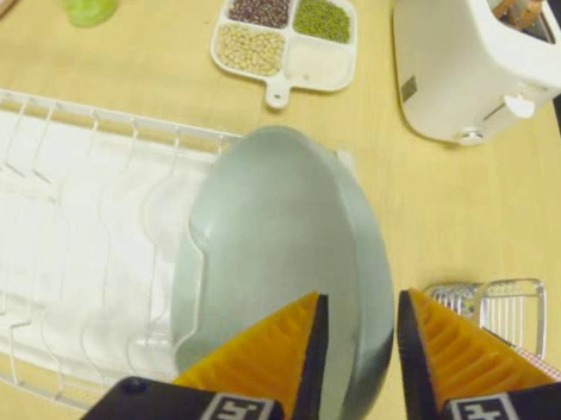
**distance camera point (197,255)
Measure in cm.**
It's roughly 30.6 centimetres from the lens.

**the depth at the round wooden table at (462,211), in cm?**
Somewhere near 39.4 centimetres.

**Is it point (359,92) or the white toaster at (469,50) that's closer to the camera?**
The white toaster at (469,50) is closer.

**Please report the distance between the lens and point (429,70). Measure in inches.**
It's roughly 13.2 inches from the lens.

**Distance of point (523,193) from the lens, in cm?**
Depth: 41.4 centimetres.

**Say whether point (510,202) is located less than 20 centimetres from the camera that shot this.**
No

